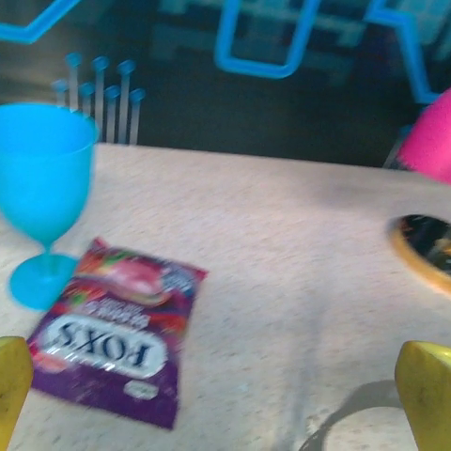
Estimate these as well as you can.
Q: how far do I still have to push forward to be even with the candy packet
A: 14.6 centimetres
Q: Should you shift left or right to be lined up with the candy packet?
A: Left
